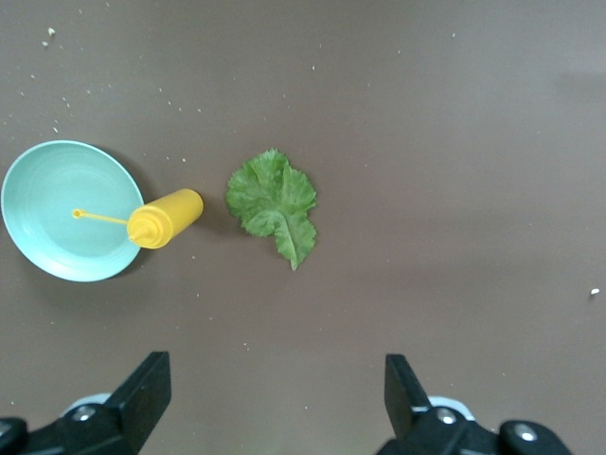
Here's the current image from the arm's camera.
### I want to know how far the surface at column 379, row 330 is from the camera. I need it in cm. No need to be exact.
57 cm

### Depth to the surface at column 580, row 311, please. I need it in cm. No need to be exact.
57 cm

### How far is the surface at column 116, row 33 from where the picture was taken in cm? No need to be exact.
47 cm

### What's the depth of the surface at column 270, row 332 in this frame in cm? No need to be exact.
57 cm

### distance camera the surface at column 494, row 301
I need it in cm. No need to be exact.
56 cm

### Tell me how far into the scene the surface at column 371, row 177 sits, measured from the camera. I need it in cm. No need to be exact.
52 cm

### distance the surface at column 116, row 33 and the surface at column 580, row 311
I need it in cm. No need to be exact.
78 cm

### please estimate depth for the surface at column 39, row 284
I need it in cm. No need to be exact.
56 cm

